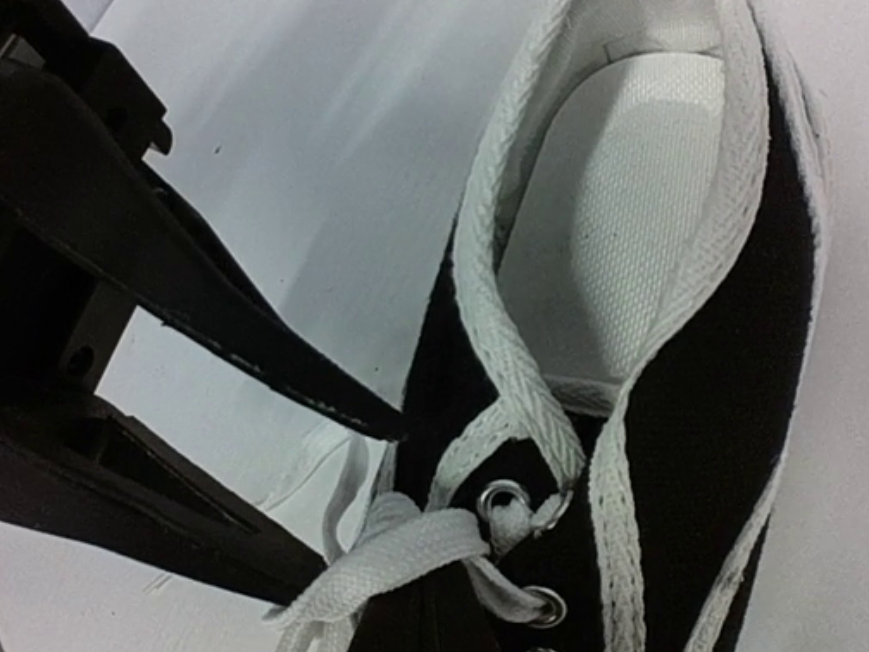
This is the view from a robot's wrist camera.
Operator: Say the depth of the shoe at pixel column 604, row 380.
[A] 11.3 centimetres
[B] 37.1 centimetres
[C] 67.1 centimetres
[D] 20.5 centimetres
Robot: [A] 11.3 centimetres
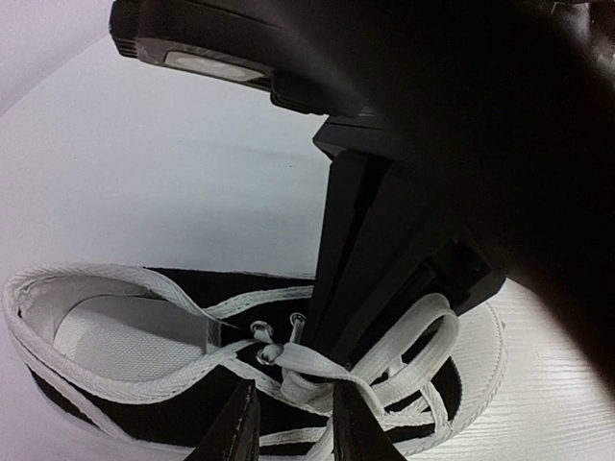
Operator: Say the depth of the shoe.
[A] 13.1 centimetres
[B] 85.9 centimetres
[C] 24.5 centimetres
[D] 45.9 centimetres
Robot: [A] 13.1 centimetres
